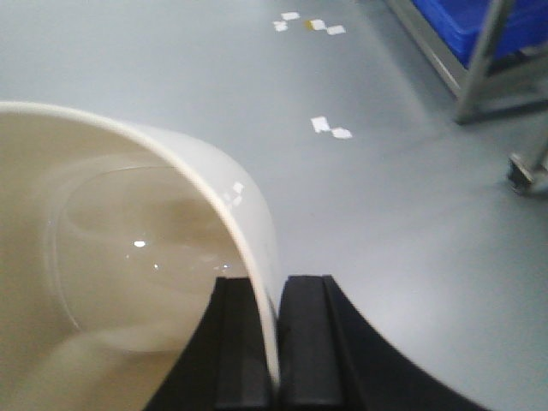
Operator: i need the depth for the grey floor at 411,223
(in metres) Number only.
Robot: 1.238
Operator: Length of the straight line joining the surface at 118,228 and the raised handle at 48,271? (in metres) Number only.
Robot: not found
